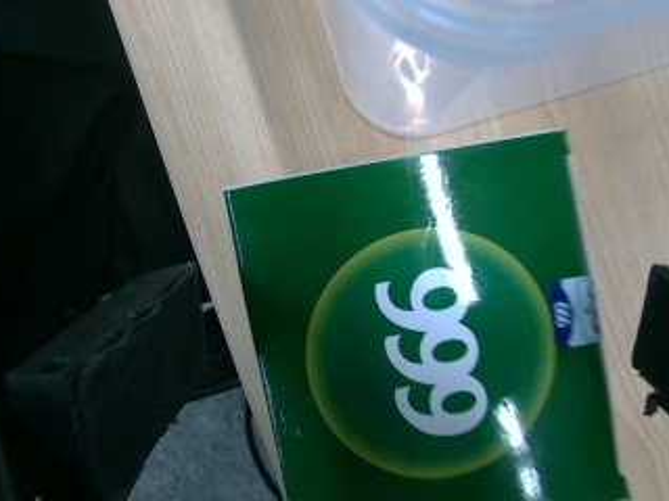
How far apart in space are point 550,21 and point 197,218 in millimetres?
156

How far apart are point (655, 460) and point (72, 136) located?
0.965ft

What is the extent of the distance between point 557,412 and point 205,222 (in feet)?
0.45

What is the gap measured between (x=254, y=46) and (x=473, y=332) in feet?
0.46

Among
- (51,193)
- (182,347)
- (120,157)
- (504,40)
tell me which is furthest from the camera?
(120,157)

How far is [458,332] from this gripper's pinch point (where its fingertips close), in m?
0.02

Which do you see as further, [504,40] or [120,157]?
[120,157]

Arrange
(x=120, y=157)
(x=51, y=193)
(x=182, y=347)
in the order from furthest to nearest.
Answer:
(x=120, y=157)
(x=51, y=193)
(x=182, y=347)

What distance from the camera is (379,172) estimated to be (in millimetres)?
97

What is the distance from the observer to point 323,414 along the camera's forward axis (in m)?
0.10

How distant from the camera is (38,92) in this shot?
20.3 centimetres

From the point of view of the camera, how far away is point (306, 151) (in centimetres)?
17.9

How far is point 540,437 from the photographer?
9.5cm

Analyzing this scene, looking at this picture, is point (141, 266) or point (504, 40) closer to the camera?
point (504, 40)

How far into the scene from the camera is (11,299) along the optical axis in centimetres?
25.2

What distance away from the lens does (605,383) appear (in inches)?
3.74

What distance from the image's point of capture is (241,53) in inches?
7.00

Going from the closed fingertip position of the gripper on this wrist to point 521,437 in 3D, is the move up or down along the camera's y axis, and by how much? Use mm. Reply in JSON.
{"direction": "down", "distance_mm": 34}

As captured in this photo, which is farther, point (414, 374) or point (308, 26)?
point (308, 26)

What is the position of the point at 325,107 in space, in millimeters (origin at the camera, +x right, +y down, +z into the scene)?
(-3, -56, 179)

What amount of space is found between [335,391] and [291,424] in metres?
0.01

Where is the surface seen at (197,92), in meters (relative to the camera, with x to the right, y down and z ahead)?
(-0.051, -0.060, 0.178)

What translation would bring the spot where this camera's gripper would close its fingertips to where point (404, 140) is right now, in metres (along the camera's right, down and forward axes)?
(0.008, -0.050, 0.067)

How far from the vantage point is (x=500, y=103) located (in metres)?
0.17

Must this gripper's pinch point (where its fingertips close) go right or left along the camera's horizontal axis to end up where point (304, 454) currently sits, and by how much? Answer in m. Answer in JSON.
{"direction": "left", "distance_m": 0.026}

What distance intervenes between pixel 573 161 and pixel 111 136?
0.22 m

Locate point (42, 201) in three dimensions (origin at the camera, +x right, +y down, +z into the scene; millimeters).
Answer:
(-134, -23, 223)
